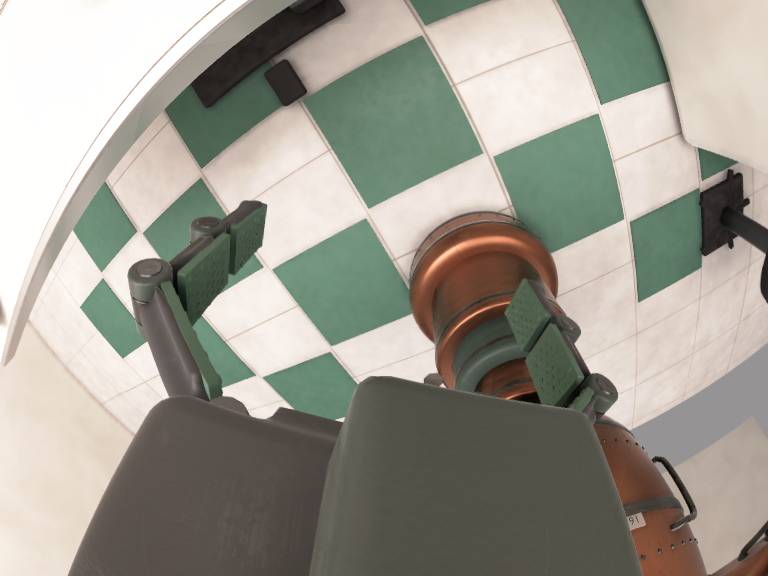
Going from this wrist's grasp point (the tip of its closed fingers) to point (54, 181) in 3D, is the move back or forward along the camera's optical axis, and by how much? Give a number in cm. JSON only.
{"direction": "forward", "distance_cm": 6.5}

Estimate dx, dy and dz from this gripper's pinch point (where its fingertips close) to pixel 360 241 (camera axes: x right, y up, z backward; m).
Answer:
(-0.088, 0.149, -1.007)

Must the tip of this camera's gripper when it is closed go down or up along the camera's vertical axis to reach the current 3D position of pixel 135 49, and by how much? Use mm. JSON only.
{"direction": "up", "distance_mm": 187}

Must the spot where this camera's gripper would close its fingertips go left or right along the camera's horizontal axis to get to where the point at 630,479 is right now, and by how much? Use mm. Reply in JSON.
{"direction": "right", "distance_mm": 319}

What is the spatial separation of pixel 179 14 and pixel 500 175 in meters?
1.037

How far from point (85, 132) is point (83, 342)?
7.516 feet

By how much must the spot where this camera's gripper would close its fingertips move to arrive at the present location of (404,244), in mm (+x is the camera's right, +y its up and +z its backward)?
(67, 139, -1013)

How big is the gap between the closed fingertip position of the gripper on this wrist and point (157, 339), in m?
0.119

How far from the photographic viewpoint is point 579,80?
833 mm

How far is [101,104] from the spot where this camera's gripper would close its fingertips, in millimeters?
310

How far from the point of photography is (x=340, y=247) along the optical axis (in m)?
1.194

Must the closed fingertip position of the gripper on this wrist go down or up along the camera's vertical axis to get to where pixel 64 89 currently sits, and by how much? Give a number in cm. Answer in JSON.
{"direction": "up", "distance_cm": 18.6}

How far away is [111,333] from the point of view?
60.06 inches

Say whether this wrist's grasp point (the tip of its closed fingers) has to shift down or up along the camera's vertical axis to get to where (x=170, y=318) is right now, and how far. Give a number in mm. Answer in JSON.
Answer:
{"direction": "down", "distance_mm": 22}

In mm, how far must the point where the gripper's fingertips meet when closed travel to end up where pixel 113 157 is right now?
320

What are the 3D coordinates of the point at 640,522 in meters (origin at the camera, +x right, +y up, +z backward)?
(0.300, -0.274, -0.245)

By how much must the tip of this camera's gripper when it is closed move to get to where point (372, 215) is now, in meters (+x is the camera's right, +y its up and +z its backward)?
(-0.045, 0.233, -0.963)

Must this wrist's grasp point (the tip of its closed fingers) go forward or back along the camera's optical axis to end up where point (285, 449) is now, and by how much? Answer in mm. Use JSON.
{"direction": "back", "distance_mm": 128}

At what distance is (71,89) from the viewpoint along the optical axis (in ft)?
0.616

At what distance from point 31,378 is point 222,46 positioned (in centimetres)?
293.6
